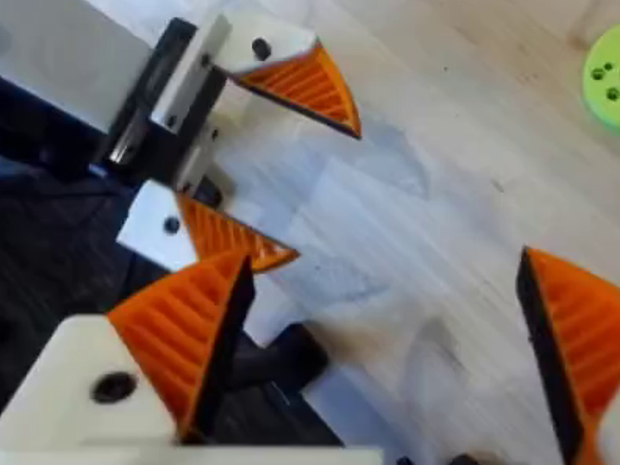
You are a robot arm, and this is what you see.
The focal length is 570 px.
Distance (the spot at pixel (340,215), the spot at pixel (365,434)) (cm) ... 18
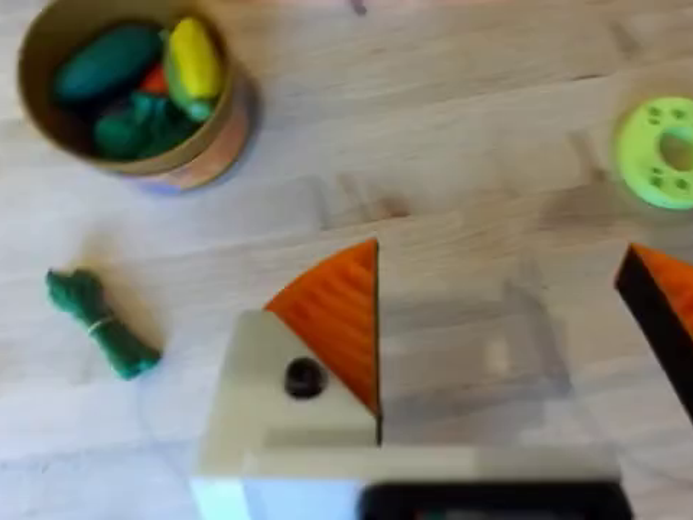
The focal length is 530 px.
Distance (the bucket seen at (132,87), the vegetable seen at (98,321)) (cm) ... 18
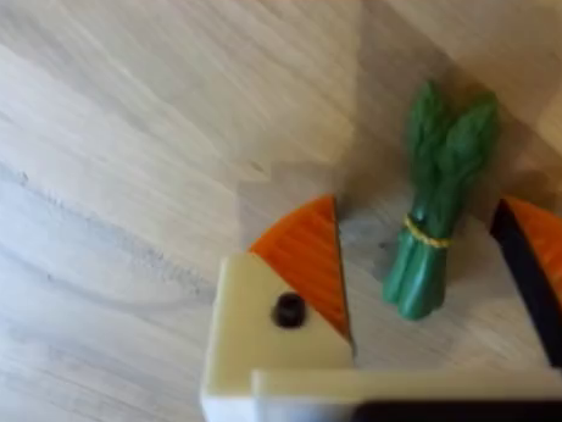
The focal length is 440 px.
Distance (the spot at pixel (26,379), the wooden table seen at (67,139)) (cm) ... 14
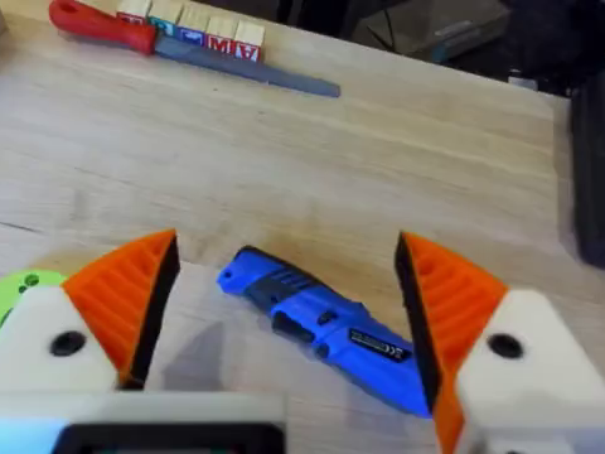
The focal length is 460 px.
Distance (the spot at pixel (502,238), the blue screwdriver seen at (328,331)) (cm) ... 23
